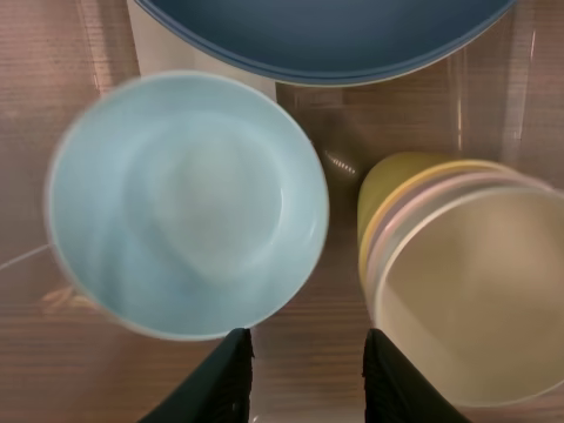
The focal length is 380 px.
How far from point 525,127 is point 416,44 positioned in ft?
0.358

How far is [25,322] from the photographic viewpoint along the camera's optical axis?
0.260m

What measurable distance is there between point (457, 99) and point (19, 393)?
1.137ft

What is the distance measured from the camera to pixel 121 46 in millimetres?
208

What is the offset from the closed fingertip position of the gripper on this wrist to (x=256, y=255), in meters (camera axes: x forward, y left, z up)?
(0.127, 0.021, 0.009)

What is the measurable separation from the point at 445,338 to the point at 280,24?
150 millimetres

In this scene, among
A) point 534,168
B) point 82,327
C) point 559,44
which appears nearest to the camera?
point 559,44

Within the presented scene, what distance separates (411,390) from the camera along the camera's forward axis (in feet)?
0.202

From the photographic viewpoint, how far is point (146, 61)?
0.207 metres

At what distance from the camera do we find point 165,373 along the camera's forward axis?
269 mm

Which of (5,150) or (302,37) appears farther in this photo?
(5,150)

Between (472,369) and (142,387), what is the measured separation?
23.1 centimetres

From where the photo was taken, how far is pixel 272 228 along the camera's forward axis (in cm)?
22.3

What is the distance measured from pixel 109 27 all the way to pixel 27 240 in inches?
5.34

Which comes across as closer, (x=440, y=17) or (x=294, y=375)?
(x=440, y=17)

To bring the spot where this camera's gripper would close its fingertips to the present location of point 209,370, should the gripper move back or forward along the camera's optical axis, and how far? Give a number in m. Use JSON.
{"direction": "back", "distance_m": 0.023}

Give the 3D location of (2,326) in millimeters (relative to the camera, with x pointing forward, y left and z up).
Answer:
(261, 181, -75)

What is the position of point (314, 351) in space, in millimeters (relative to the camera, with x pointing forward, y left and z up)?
(261, -23, -97)

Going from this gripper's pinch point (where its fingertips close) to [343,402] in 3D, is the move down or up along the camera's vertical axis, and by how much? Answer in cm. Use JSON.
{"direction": "down", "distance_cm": 10.5}

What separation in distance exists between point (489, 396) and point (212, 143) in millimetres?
175

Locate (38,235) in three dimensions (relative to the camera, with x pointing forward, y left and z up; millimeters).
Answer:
(241, 147, -15)

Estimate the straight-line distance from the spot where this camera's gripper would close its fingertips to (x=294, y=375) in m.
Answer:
0.191

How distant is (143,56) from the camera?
20.7 cm

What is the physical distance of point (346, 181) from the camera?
225 mm

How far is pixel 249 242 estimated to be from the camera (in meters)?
0.225

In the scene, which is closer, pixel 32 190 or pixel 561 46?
pixel 561 46

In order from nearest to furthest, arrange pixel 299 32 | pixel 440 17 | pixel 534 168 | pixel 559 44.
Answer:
pixel 440 17 → pixel 299 32 → pixel 559 44 → pixel 534 168
